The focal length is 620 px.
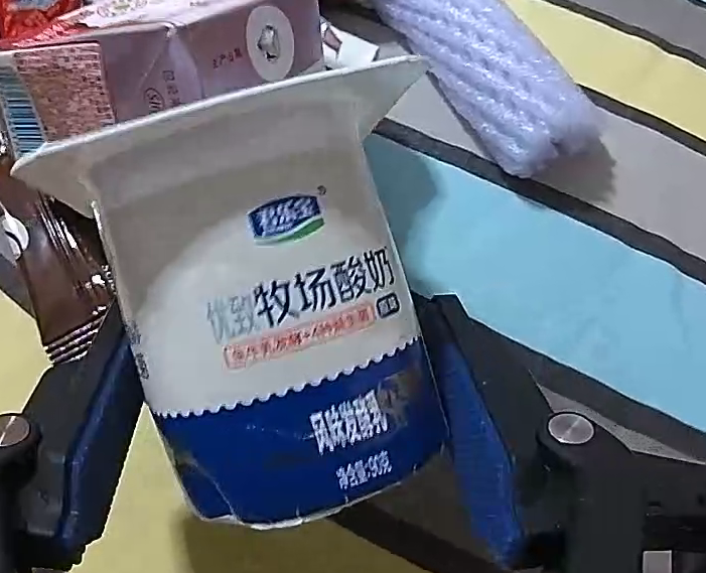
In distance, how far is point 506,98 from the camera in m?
0.166

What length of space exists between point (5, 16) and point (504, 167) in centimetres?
15.8

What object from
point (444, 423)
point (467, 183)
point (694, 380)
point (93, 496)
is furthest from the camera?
point (467, 183)

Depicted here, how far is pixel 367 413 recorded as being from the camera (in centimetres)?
8.9

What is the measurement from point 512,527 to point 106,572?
3.60 inches

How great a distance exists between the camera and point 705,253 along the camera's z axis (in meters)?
0.166

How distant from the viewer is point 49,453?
0.239 feet

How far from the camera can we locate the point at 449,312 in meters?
0.108

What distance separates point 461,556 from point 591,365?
5.7 centimetres

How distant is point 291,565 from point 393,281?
7.0 centimetres

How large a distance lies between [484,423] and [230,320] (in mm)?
38

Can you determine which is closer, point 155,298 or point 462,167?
point 155,298

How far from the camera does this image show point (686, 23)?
0.226m

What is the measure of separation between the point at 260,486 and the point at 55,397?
3.2 centimetres

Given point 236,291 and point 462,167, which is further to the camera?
point 462,167

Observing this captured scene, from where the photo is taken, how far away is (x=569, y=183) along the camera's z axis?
0.581 feet

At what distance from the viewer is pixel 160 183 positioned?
0.080 m

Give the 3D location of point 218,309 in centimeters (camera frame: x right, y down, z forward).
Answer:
(-1.8, 0.3, 8.4)

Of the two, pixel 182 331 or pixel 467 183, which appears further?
pixel 467 183

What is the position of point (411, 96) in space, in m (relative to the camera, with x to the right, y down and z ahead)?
(0.020, -0.061, 0.193)

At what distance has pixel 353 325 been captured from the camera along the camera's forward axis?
0.289ft

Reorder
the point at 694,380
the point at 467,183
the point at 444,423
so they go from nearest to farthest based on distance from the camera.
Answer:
the point at 444,423 → the point at 694,380 → the point at 467,183

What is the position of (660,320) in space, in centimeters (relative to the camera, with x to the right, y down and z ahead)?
(8.4, 1.3, 15.5)
